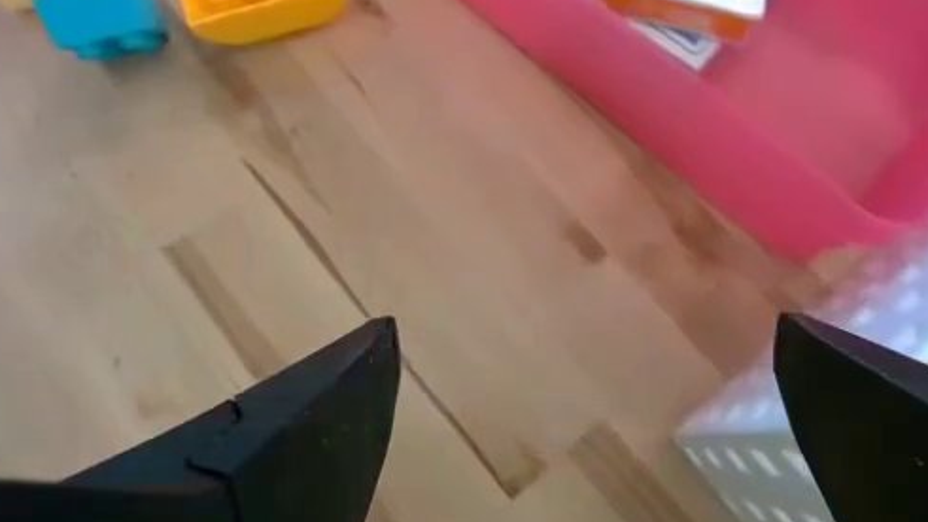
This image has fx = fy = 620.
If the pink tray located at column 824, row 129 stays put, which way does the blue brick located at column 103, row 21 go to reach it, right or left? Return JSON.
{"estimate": "right"}
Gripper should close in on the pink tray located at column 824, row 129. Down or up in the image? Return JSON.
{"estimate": "up"}
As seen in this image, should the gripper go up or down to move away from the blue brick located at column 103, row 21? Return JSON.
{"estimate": "down"}
